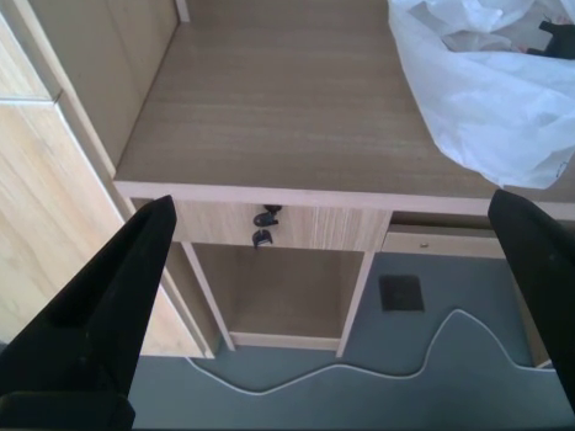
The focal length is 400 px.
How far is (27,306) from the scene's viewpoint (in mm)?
703

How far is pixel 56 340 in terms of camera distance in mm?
81

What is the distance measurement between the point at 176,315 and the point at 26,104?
0.446 metres

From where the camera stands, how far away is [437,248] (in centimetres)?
53.5

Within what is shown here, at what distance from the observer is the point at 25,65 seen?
32.3 cm

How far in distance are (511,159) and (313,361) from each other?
2.354 feet

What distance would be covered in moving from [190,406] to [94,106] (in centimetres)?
75.0

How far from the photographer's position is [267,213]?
1.526ft

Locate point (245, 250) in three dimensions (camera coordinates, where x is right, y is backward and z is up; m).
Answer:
(-0.096, -1.004, -0.087)

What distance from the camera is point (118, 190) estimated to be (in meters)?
0.444

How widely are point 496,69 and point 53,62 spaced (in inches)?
15.37

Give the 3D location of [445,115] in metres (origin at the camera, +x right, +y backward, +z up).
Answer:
(0.162, -0.412, 0.101)

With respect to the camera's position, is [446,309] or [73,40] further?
[446,309]

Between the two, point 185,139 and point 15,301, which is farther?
point 15,301

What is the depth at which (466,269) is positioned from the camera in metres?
1.112

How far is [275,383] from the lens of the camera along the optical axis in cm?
94.5

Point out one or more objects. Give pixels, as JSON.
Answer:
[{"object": "white cord", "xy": [397, 377]}]

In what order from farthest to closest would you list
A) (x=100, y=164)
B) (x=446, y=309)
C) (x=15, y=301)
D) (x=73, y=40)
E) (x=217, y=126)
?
(x=446, y=309)
(x=15, y=301)
(x=217, y=126)
(x=100, y=164)
(x=73, y=40)
